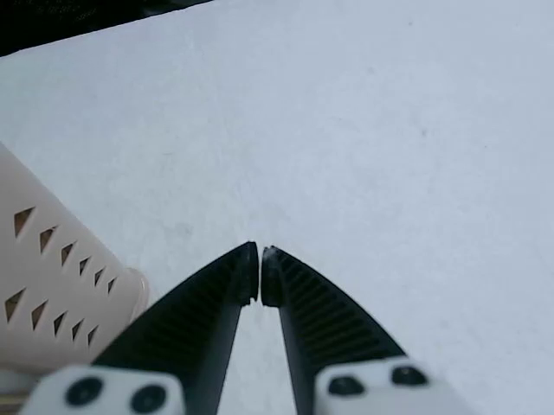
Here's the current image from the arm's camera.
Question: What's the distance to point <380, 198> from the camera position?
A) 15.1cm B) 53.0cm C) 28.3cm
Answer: C

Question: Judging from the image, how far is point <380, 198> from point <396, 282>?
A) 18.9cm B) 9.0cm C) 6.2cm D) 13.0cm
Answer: C

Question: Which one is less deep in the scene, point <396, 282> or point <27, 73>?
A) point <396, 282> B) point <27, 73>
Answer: A

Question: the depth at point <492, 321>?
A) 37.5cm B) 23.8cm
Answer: B

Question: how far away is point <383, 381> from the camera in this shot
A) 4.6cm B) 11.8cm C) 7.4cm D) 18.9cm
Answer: C

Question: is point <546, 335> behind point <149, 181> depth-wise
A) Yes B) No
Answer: B

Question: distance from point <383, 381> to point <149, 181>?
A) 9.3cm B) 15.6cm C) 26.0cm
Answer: C

